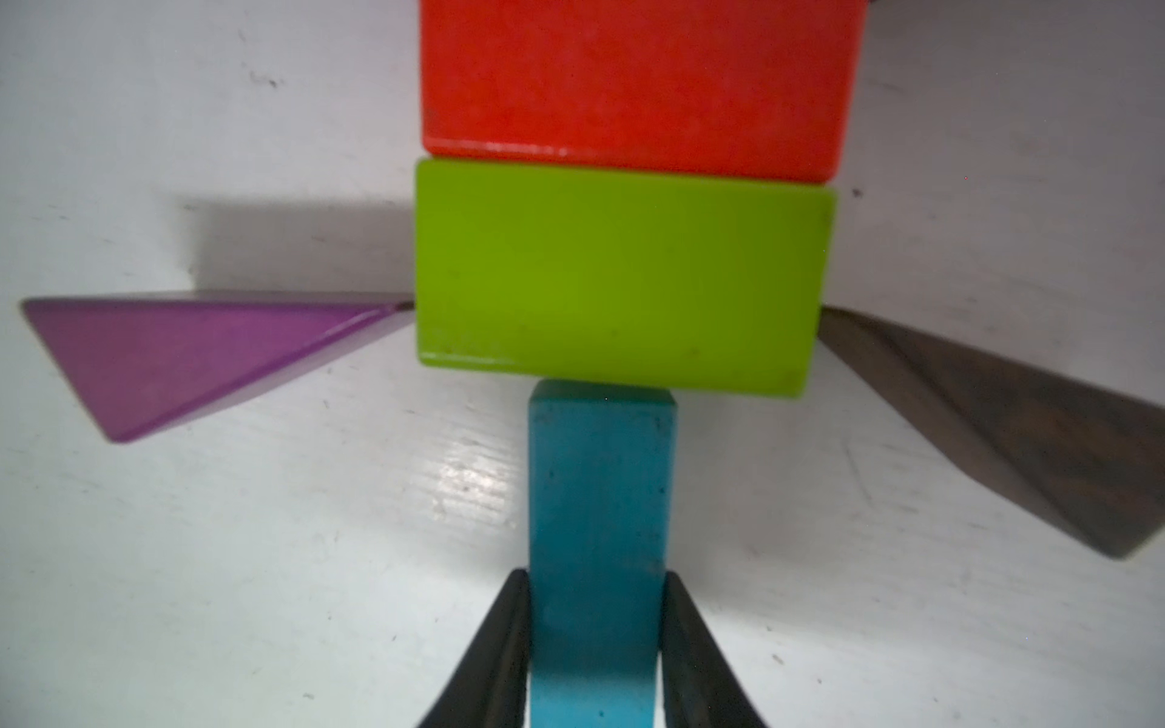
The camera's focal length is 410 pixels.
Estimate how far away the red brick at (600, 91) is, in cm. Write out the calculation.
Real size ≈ 5.9 cm
Endpoints: (420, 91), (852, 91)
Size in the image = 852 - 420 = 432 px
Depth = focal length * real size / size in the image = 410 * 5.9 / 432 = 5.6 cm
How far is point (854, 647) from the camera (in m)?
0.105
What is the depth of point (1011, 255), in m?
0.083
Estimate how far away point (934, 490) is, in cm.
9.5
